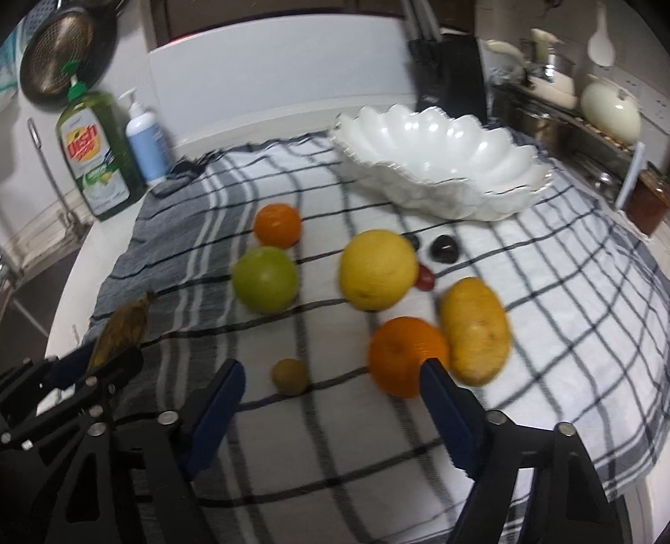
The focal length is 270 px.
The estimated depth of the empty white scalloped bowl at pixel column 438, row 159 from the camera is 37.3 centimetres.
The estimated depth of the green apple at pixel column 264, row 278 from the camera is 17.8 centimetres.
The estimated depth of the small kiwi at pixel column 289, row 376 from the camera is 15.2 centimetres.
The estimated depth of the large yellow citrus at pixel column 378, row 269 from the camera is 17.0 centimetres.
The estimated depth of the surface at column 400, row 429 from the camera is 14.1 centimetres.
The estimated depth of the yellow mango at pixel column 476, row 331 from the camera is 14.9 centimetres.
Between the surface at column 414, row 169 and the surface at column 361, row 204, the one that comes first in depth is the surface at column 361, row 204.
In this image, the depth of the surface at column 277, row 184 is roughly 34.2 centimetres.
